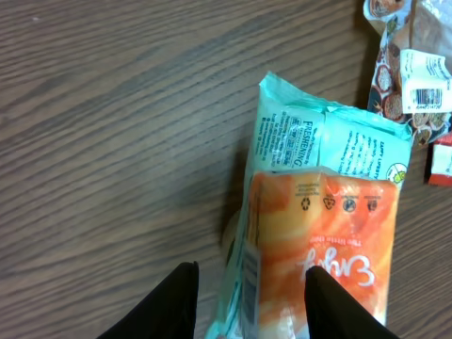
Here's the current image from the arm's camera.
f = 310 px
How far to the side of the end effector does the white barcode label at (427, 80) lie? Answer in a sentence.
To be in line with the white barcode label at (427, 80), the fingertips should slide 0.128 m to the right.
up or down in the picture so the gripper points at the white barcode label at (427, 80)
Answer in a sentence.
To face the white barcode label at (427, 80) head-on, the arm should shift in its camera frame up.
Along the approach direction, how far must the gripper still advance to reach the white barcode label at (427, 80)? Answer in a sentence.
Only counting the approach direction, the white barcode label at (427, 80) is forward of the fingertip plane by 0.161 m.
